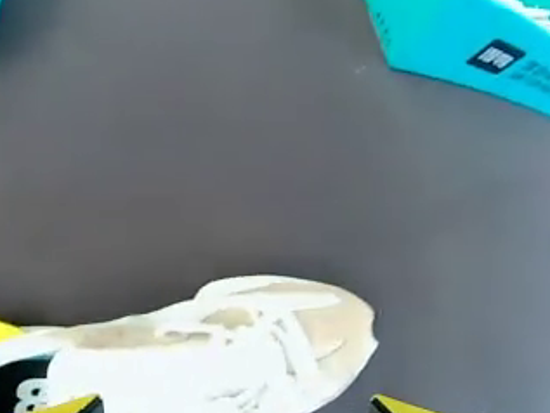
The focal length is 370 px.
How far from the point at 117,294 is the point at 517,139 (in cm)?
48.3

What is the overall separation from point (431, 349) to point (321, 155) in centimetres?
20.0

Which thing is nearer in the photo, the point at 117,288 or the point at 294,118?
the point at 117,288

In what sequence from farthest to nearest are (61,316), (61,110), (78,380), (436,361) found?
(436,361) > (61,110) > (61,316) > (78,380)

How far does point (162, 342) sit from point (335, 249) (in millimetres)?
172

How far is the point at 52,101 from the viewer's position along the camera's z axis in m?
0.263

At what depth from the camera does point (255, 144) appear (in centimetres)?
29.7

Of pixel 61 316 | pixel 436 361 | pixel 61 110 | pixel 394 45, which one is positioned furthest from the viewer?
pixel 394 45

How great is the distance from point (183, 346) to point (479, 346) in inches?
12.05

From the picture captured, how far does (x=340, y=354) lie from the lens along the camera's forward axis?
0.674 feet

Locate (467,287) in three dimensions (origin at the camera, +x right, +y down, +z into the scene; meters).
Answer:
(0.193, 0.072, 0.321)

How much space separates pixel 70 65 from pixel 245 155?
180mm

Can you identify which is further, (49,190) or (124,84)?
(124,84)

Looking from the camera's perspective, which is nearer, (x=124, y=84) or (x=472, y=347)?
(x=124, y=84)

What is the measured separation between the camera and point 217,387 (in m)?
0.165

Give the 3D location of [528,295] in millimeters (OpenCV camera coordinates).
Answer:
(301, 88, 346)

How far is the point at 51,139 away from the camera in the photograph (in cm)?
25.6

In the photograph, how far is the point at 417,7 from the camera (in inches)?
11.43

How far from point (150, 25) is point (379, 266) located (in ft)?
0.986

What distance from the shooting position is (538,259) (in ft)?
1.189

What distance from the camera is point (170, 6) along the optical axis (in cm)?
31.2

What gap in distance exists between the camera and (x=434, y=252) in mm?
318

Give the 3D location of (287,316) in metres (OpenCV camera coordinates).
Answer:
(0.007, 0.059, 0.192)
